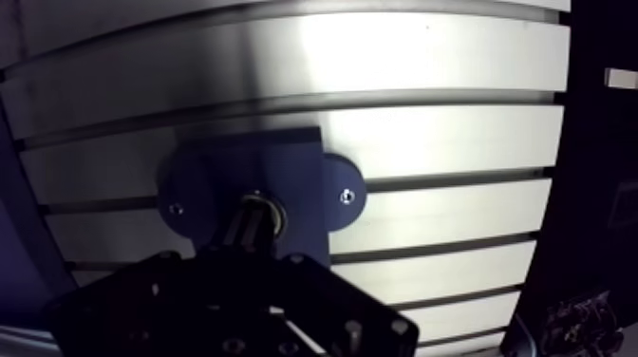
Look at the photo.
Checking: how far is the point at (253, 95) from my camera right now? Give it in millimeters. 179
Quick one: depth of the point at (508, 91)? Give it in millimeters. 186
Kindly provide the distance between the point at (253, 95) and the point at (374, 253). Give it in millimeters. 125
How far back from the lens is the point at (348, 169)? Give it in millimeters. 191
What distance is the point at (26, 20) from the camera at? Give it in millimeters. 149
